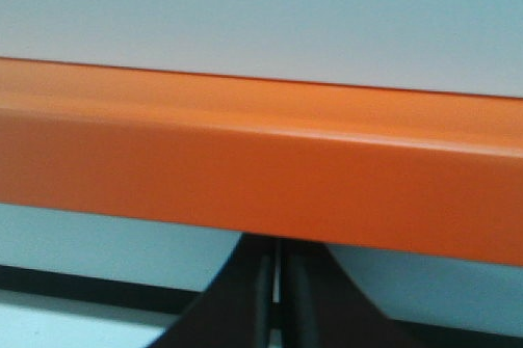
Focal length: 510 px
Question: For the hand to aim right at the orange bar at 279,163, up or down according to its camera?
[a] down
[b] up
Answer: b

